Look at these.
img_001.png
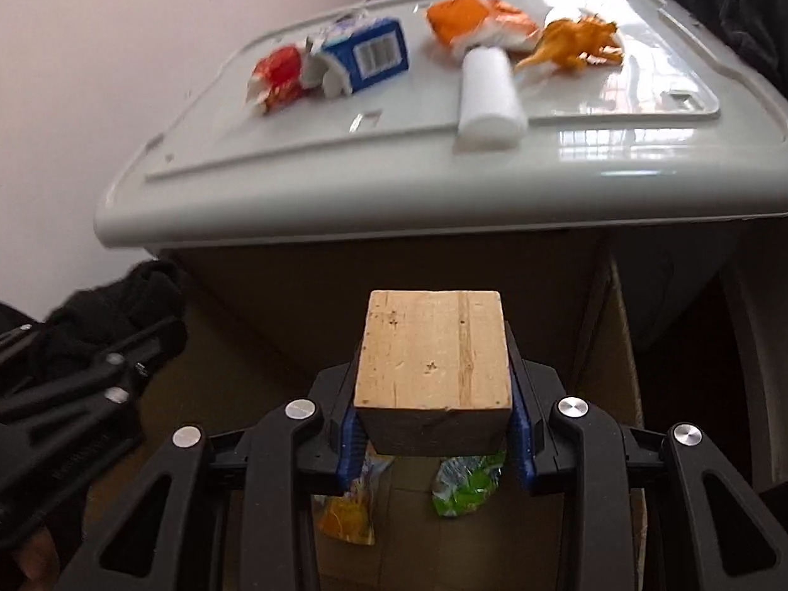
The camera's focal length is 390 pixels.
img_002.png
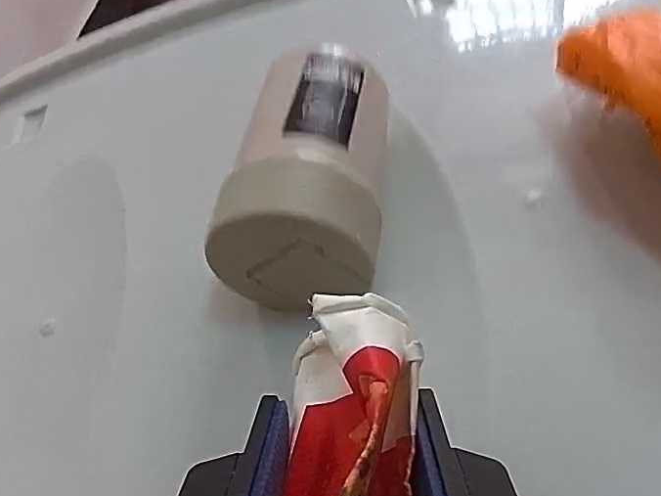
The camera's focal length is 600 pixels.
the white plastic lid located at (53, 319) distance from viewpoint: 0.201 metres
